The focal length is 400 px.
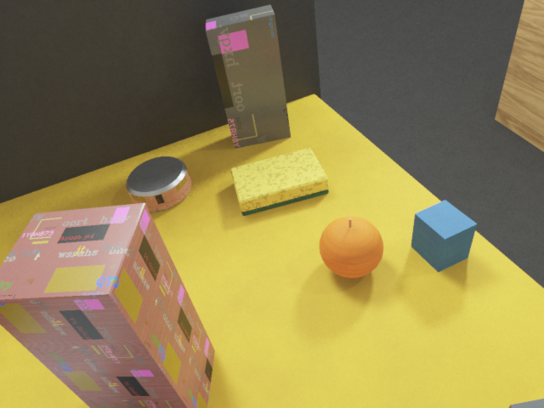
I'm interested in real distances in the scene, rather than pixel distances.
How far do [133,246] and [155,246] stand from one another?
3.2cm

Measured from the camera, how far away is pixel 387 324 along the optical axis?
367 millimetres

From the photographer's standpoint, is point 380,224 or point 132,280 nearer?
point 132,280

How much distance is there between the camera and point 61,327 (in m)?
0.22

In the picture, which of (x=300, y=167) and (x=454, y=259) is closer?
(x=454, y=259)

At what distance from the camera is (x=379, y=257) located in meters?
0.38

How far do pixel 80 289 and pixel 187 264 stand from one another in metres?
0.25

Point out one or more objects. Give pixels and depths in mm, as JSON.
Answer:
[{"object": "box", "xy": [250, 75], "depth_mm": 537}, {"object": "can", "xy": [159, 183], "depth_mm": 514}, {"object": "sponge", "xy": [279, 181], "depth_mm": 496}]

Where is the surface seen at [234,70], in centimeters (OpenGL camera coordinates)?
(-5.0, 17.6, -52.9)

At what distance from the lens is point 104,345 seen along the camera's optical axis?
22.8cm

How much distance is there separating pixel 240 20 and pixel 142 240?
1.180 feet

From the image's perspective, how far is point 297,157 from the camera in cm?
52.7

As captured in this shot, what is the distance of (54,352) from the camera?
236 millimetres

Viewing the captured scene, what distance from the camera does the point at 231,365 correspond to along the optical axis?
355mm

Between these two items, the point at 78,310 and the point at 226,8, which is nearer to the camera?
the point at 78,310

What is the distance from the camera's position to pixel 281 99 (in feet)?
1.85

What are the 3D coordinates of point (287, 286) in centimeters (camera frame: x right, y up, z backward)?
(1.6, -8.3, -41.1)

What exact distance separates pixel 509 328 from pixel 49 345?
0.35 metres
